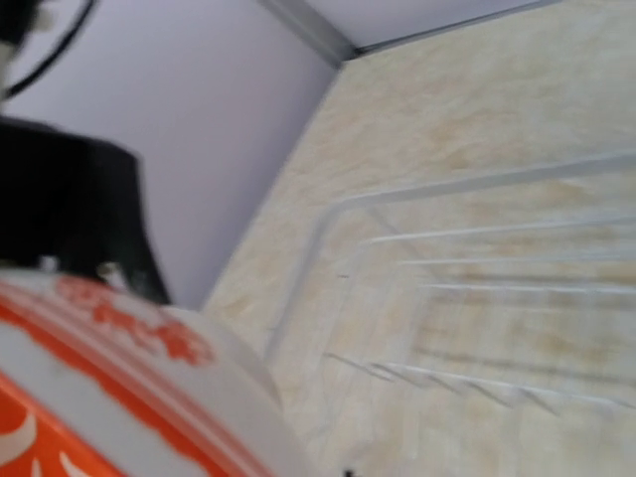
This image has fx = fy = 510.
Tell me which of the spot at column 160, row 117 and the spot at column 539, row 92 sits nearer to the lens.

spot at column 539, row 92

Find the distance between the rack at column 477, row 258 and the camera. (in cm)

36.6

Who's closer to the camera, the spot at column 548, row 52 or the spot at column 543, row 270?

spot at column 543, row 270

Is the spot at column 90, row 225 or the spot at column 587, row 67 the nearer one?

spot at column 90, row 225

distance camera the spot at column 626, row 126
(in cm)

31.7

